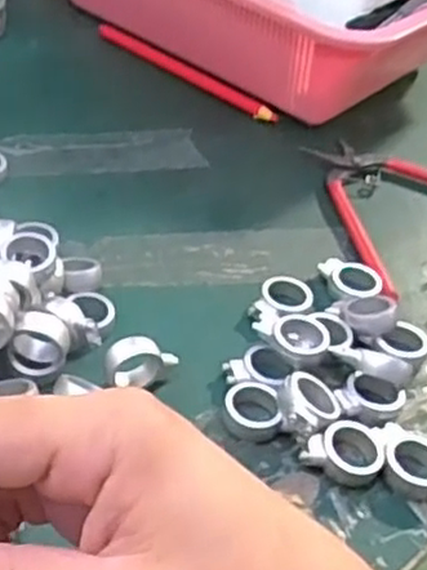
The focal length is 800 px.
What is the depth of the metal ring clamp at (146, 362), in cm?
34.5
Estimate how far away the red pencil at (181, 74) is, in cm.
57.3
